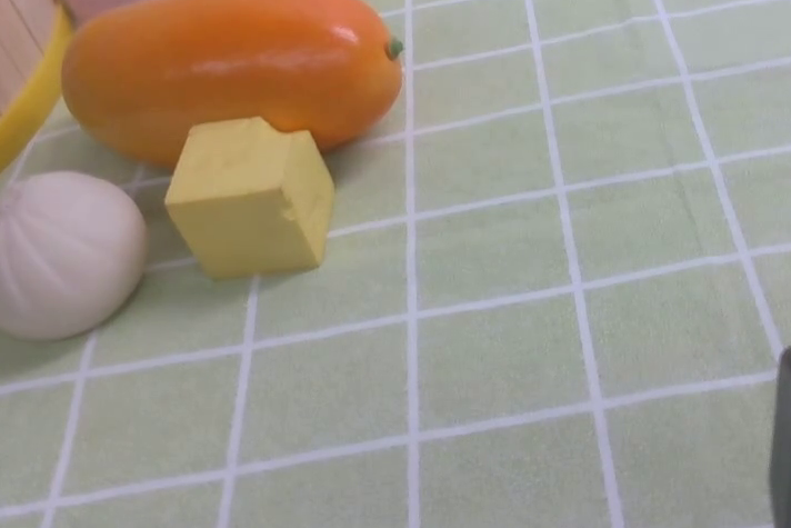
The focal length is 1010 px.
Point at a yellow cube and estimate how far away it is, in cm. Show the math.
Location: (252, 182)
Edges: (166, 205), (334, 188)
Size in pixels = √((334 - 166)² + (205 - 188)²) = 169 px
True size ≈ 5.4 cm
Distance from the camera = focal length × true size / size in pixels = 1010 × 5.4 / 169 = 32.3 cm
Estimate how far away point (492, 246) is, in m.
0.312
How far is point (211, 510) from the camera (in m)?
0.264
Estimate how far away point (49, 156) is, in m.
0.384
